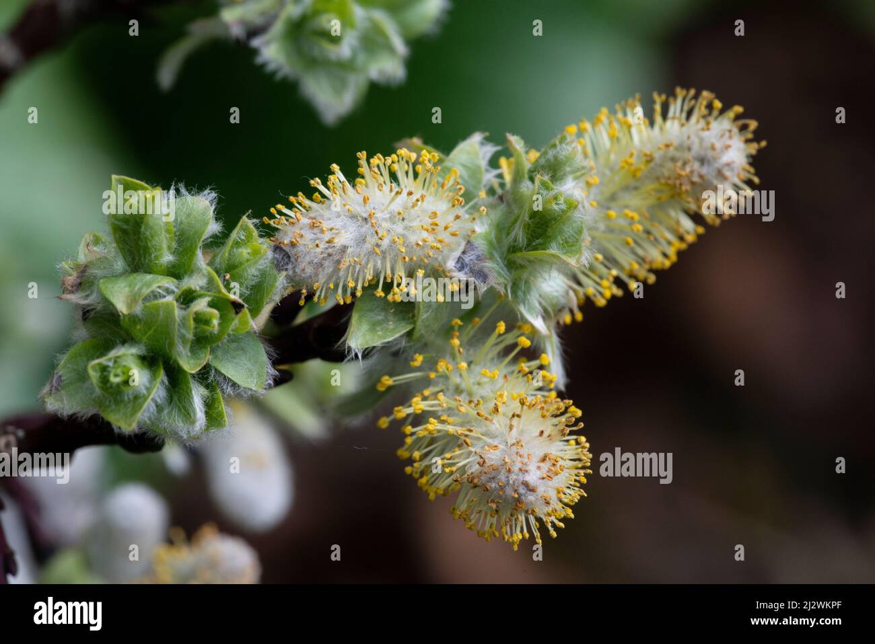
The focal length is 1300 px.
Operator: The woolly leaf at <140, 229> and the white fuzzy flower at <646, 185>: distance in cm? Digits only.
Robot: 6.6
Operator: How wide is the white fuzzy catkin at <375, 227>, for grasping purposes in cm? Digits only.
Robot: 1.7
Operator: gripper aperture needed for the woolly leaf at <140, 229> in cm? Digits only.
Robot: 0.7
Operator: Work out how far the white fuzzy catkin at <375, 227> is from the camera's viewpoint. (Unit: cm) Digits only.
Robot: 15.0
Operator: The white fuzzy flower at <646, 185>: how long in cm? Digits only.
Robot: 3.5
